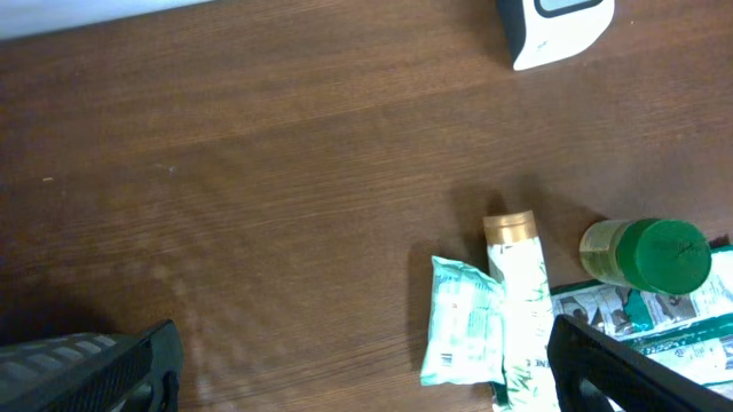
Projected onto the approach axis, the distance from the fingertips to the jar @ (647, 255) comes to 19 cm.
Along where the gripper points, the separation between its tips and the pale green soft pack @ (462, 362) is 19 cm.
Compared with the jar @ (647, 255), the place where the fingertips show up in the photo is lower.
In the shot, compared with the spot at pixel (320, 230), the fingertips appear lower.
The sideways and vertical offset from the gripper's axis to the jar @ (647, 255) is 24 cm to the right and 10 cm down.
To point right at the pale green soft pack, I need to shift 9 cm to the right and 22 cm down.
